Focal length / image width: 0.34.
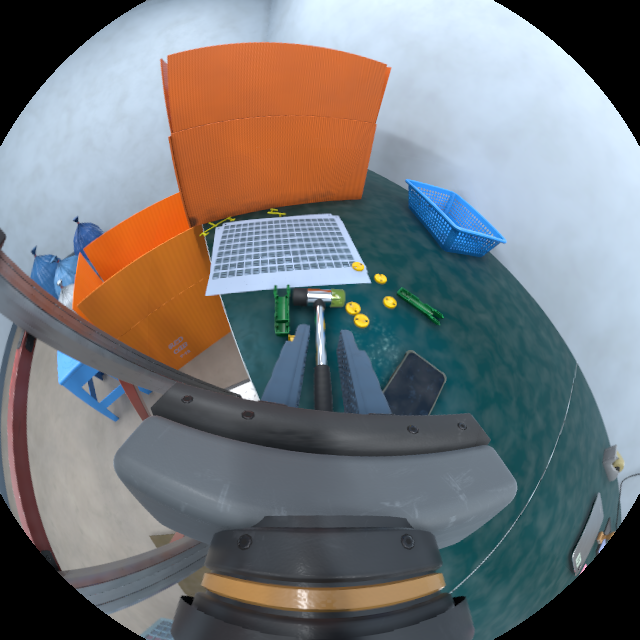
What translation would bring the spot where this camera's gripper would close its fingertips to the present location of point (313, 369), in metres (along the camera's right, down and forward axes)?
(-0.012, 0.049, 0.086)

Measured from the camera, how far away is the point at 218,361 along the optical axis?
105.1 cm

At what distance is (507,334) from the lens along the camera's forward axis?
1.199 feet

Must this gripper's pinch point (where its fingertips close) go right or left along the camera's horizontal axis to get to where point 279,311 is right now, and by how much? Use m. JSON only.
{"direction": "left", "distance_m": 0.068}

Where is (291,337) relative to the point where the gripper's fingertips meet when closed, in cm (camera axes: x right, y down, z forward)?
(-4.4, 0.6, 9.8)

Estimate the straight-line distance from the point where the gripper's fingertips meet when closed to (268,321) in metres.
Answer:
0.150

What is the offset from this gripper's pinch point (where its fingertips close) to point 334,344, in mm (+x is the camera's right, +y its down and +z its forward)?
(18, 18, 112)

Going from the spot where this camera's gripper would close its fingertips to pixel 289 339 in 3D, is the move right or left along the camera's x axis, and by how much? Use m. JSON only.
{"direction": "left", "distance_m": 0.047}

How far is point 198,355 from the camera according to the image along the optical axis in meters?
1.054

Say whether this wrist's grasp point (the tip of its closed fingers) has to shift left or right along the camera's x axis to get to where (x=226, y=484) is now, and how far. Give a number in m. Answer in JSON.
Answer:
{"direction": "left", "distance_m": 0.026}

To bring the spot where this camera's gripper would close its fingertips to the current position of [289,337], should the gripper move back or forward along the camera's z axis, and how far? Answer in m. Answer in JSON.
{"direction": "forward", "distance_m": 0.098}

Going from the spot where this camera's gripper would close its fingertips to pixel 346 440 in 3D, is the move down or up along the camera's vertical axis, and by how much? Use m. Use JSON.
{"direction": "down", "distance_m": 0.020}

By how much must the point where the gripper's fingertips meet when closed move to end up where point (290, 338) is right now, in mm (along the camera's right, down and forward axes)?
(-45, 8, 97)

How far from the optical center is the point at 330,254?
1.437 feet

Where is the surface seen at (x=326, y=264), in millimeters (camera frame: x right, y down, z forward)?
(13, -108, 418)

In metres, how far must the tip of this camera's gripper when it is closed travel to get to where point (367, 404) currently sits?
0.114

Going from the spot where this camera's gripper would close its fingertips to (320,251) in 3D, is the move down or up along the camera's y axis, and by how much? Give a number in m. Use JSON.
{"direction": "up", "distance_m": 0.160}
